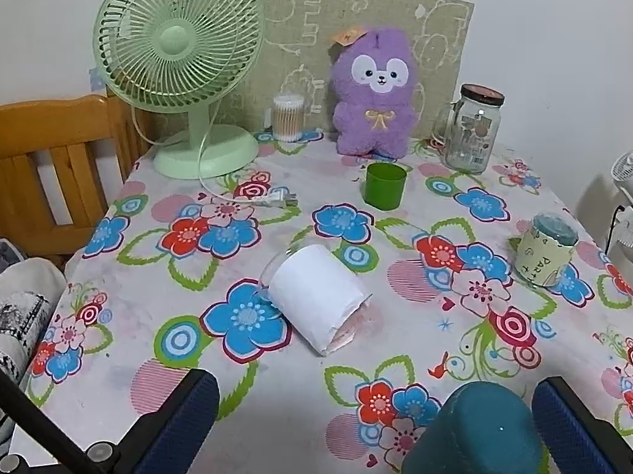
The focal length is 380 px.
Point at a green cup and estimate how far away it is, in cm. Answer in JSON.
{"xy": [385, 176], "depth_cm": 50.4}
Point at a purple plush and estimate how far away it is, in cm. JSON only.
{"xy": [374, 74], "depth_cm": 53.9}
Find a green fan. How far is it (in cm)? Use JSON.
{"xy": [180, 24], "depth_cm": 31.7}
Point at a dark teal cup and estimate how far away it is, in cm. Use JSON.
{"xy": [480, 447], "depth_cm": 15.9}
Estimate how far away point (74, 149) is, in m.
0.527
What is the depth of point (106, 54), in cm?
31.8
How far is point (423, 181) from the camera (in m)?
0.570
